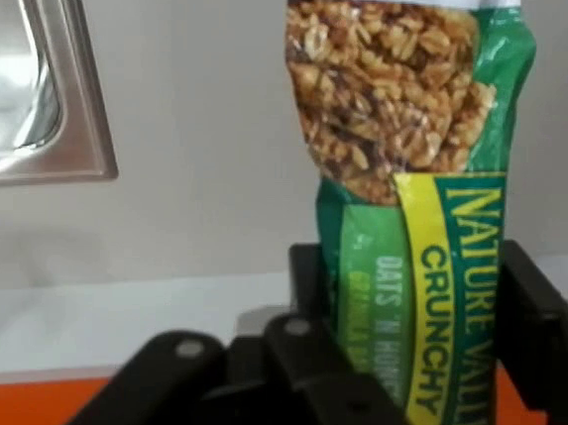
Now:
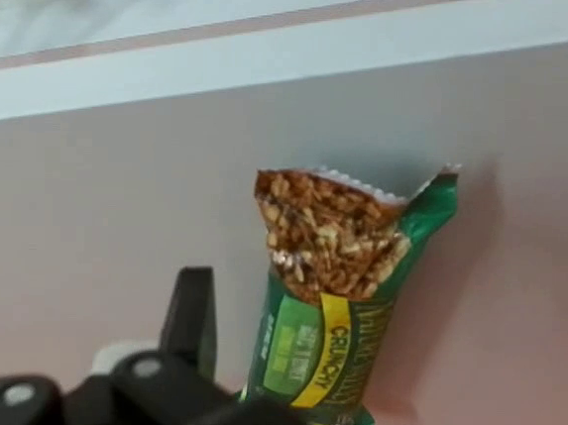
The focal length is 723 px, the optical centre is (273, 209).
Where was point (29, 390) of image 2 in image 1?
on the gripper
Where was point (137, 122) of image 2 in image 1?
out of view
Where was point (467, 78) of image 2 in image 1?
out of view
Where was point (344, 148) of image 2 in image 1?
out of view
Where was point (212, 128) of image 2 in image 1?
out of view
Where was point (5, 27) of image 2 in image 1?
out of view
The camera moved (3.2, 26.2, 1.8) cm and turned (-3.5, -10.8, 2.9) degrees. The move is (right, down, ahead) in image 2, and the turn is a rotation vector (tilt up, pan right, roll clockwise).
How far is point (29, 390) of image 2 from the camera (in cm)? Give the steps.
In image 1: it moves with the camera, so can't triangulate
Depth by eye ≈ 10.7 cm
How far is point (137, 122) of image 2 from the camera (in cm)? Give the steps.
In image 1: out of view, so can't triangulate
Depth by eye ≈ 19.5 cm
